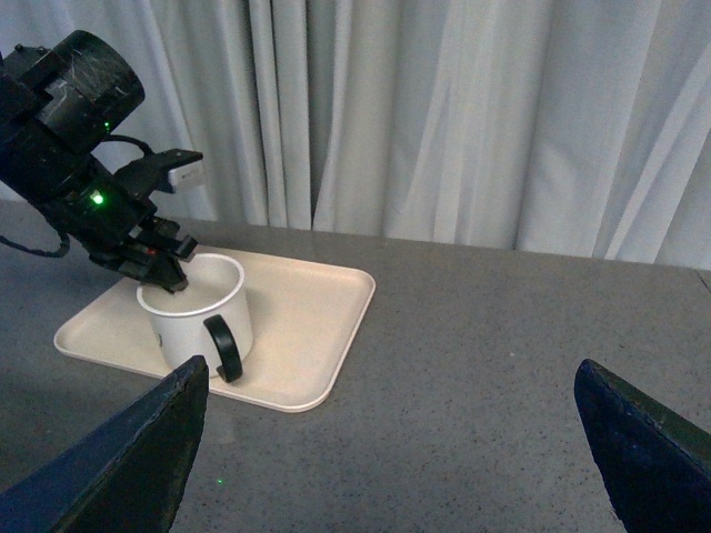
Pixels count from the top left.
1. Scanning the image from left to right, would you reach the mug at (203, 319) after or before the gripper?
before
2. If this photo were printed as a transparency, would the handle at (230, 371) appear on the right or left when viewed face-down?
right
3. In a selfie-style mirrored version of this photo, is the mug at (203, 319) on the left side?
no
